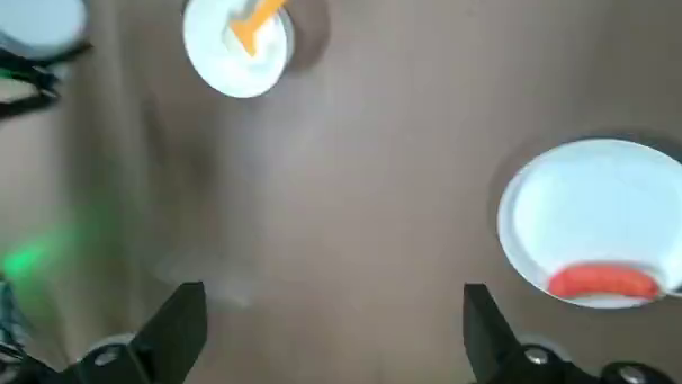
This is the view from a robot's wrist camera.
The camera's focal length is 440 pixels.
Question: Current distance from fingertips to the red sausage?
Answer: 37.2 cm

